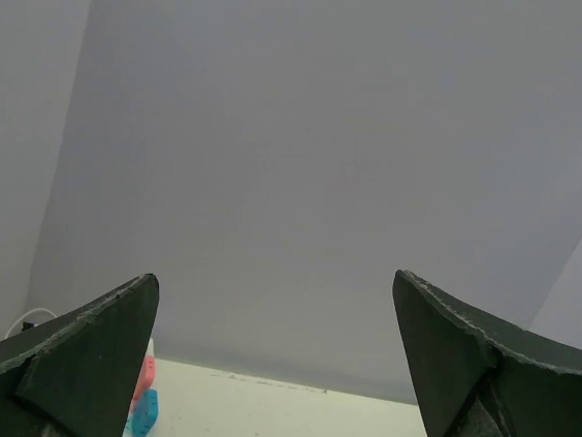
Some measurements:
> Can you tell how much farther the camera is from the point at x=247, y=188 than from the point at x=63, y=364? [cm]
72.9 cm
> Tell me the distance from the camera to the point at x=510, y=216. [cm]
92.9 cm
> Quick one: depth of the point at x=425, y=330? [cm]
11.3 cm
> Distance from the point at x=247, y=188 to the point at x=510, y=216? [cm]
61.6 cm
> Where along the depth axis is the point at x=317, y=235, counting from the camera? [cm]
87.7 cm
